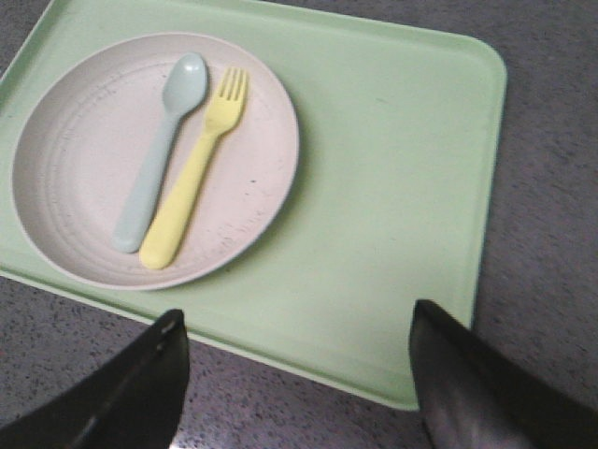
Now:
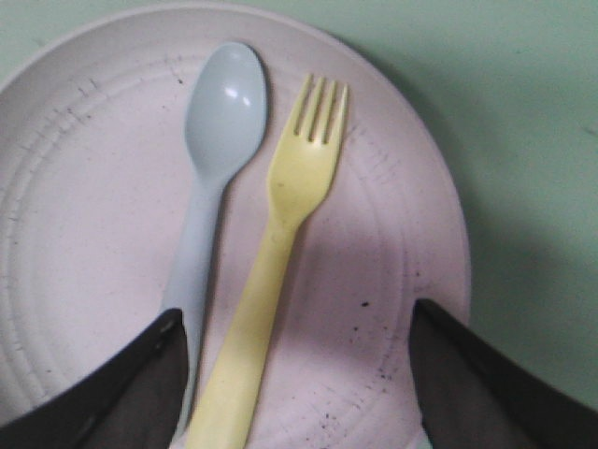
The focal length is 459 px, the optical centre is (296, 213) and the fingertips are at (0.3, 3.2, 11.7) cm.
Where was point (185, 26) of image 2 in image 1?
[168, 46]
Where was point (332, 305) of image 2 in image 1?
[234, 182]
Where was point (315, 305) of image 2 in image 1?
[224, 182]
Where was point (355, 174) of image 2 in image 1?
[252, 117]
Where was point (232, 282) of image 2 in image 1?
[178, 169]
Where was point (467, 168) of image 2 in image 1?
[314, 118]
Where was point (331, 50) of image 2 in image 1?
[240, 54]
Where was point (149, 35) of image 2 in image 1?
[150, 50]
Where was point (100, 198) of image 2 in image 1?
[113, 130]
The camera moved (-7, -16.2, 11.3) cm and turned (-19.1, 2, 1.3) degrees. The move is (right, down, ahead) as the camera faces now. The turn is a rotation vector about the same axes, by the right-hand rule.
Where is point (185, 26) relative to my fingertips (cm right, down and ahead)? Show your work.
In image 1: (168, 46)
Lens distortion: small
With the camera's turn undone = (168, 46) rotated by (19.1, -2, -1.3) degrees = (115, -159)
Shift in y = -159 - 26 = -185 px
Pixels from centre = -159 - 213 = -372 px
Depth = (focal length · move down - pixels from centre · move ahead) / shift = (459 · (-16.2) - (-372) · 11.3) / (-185) = (-7435.8 - (-4203.6)) / (-185) = -3232.2 / (-185) = 17.5 cm
Right of the camera = (x - centre x) · depth / focal length = (185 - 296) · 17.5 / 459 = -4.2 cm
Down from the camera = (y - centre y) · depth / focal length = (26 - 213) · 17.5 / 459 = -7.1 cm
From the fingertips = (right, down, depth) - fingertips = (-4.2, -7.1, 17.5) - (0.3, 3.2, 11.7) = (-4.5, -10.3, 5.8) cm
Between the fingers? no
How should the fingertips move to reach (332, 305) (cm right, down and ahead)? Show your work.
In image 1: (234, 182)
Lens distortion: small
With the camera's turn undone = (234, 182) rotated by (19.1, -2, -1.3) degrees = (209, 20)
Shift in y = 20 - 305 = -285 px
Pixels from centre = 20 - 213 = -193 px
Depth = (focal length · move down - pixels from centre · move ahead) / shift = (459 · (-16.2) - (-193) · 11.3) / (-285) = (-7435.8 - (-2180.9)) / (-285) = -5254.9 / (-285) = 18.4 cm
Right of the camera = (x - centre x) · depth / focal length = (332 - 296) · 18.4 / 459 = 1.4 cm
Down from the camera = (y - centre y) · depth / focal length = (305 - 213) · 18.4 / 459 = 3.7 cm
From the fingertips = (right, down, depth) - fingertips = (1.4, 3.7, 18.4) - (0.3, 3.2, 11.7) = (1.1, 0.5, 6.7) cm
Between the fingers? no
